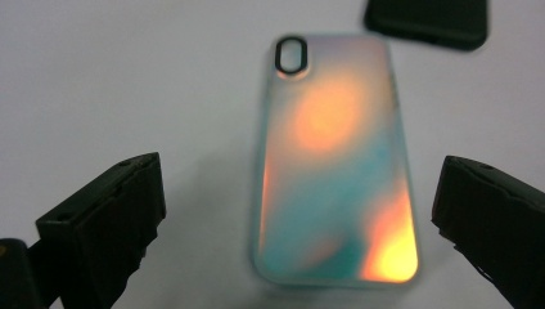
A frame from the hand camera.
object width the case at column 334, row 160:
0.08 m
